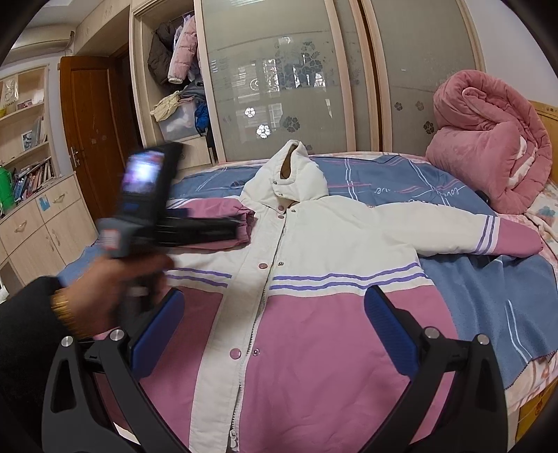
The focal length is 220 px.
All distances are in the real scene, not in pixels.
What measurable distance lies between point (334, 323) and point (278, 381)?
0.096m

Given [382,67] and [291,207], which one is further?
[382,67]

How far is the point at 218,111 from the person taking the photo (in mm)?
1121

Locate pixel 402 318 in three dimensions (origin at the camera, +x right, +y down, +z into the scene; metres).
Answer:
(0.054, 0.039, 0.075)

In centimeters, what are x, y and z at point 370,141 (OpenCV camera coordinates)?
(54.8, -50.1, 109.3)

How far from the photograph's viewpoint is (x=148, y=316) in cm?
7.7

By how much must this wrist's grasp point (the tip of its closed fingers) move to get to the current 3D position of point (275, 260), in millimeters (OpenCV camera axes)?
(-3, 21, 244)

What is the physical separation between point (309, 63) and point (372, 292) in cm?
123.0

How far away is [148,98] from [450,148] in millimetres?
1861

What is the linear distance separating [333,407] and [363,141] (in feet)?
4.097

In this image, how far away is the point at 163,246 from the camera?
0.604 ft

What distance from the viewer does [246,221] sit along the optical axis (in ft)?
1.466

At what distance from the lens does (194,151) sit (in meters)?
1.331

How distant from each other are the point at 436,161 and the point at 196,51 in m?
1.579

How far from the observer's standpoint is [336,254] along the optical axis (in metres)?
0.351

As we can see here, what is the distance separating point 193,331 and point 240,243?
20.9 cm

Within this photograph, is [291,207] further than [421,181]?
No

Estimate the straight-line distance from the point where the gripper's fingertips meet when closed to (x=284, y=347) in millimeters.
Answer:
138

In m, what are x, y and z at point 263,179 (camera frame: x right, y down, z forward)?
(-0.036, -0.136, 0.594)

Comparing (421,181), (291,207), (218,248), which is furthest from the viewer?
(421,181)

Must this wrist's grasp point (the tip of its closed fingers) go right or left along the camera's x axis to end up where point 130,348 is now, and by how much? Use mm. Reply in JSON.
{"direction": "left", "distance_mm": 55}

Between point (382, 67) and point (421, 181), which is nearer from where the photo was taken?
point (421, 181)

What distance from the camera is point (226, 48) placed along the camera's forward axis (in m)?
0.899

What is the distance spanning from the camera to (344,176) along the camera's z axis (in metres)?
0.753

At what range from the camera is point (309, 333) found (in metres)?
0.230

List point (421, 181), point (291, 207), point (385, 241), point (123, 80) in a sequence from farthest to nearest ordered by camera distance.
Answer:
point (123, 80) > point (421, 181) > point (291, 207) > point (385, 241)

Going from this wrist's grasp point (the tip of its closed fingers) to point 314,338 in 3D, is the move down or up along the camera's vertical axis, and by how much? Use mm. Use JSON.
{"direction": "down", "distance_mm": 92}
